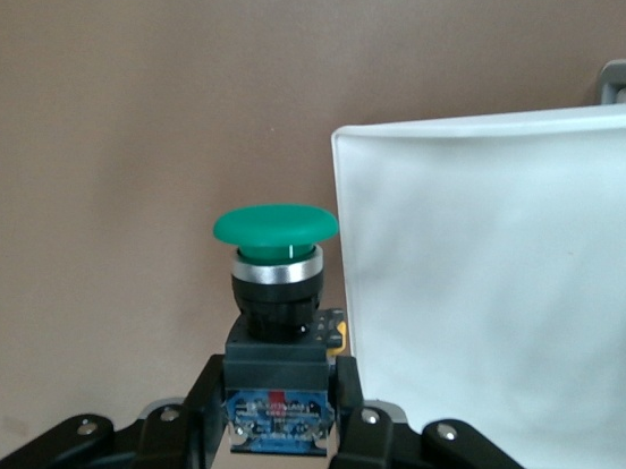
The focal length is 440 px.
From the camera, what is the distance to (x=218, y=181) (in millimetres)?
345

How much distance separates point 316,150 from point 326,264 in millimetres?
90

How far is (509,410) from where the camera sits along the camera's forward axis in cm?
31.3

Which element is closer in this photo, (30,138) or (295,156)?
(295,156)

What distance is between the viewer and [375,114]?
12.29 inches

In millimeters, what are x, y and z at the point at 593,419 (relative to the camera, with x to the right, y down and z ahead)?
(196, 129, 307)

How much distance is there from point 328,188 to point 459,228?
109mm

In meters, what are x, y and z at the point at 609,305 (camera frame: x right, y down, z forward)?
(0.186, 0.044, 0.273)

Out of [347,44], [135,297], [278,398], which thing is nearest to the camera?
[278,398]

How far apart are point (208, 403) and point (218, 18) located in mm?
265

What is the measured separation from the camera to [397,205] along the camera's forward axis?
26.4cm

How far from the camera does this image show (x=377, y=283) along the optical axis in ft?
0.95

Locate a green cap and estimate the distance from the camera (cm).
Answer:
(277, 227), 12.8 cm

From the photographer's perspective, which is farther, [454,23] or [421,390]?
[421,390]

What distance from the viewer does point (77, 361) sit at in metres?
0.43

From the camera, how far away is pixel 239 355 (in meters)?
0.14

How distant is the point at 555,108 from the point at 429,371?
201 millimetres

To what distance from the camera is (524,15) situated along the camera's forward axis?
277mm
